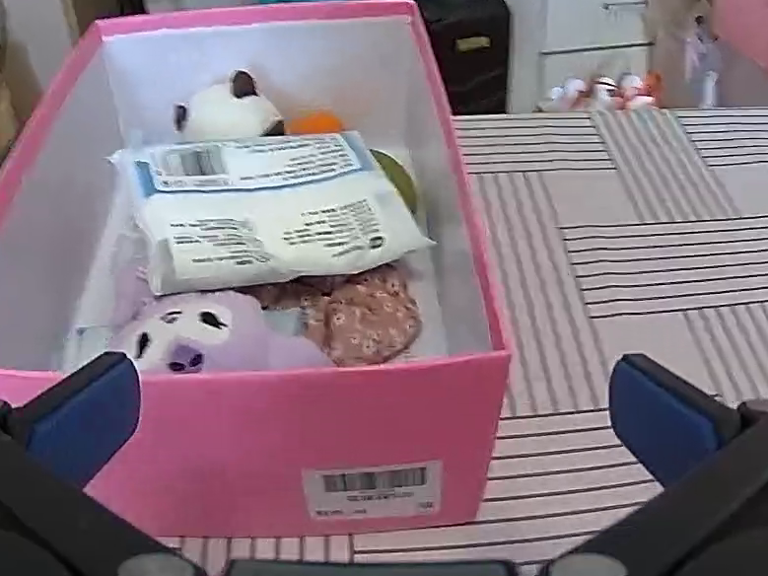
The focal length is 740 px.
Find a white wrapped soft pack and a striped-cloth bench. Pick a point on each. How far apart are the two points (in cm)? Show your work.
White wrapped soft pack: pixel (264, 213), depth ~ 35.3 cm
Striped-cloth bench: pixel (708, 252), depth ~ 40.7 cm
Gap across the image ~ 25.5 cm
Depth gap = 40.7 - 35.3 = 5.4 cm
Distance = sqrt(gap across the image**2 + depth gap**2) = sqrt(25.5**2 + 5.4**2) = 26.1 cm
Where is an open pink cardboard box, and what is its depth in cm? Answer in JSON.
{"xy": [205, 430], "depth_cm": 22.3}
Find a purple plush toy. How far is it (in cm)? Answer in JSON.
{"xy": [190, 336], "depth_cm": 29.7}
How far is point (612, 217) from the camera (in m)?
0.44
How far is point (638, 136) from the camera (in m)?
0.51
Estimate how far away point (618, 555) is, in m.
0.06
